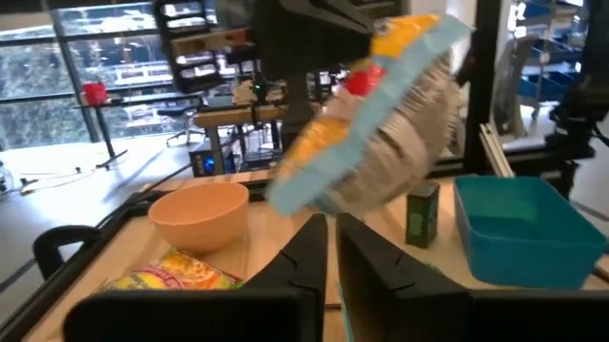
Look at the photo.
Side offset from my fingertips to the packet at pixel x=364, y=151?
0.016 meters right
Up or down from the gripper's aim in the wrist cam: how far to the packet at pixel x=364, y=151?
0.017 meters up
Could you tell me the side and height adjustment to line the gripper up with the blue tub at pixel x=534, y=245?
0.228 meters right; 0.124 meters down
How far into the scene is the blue tub at pixel x=534, y=245, counting from the camera?
about 0.319 meters
how far ahead of the gripper tips is the packet at pixel x=364, y=151 along its axis
about 0.040 meters
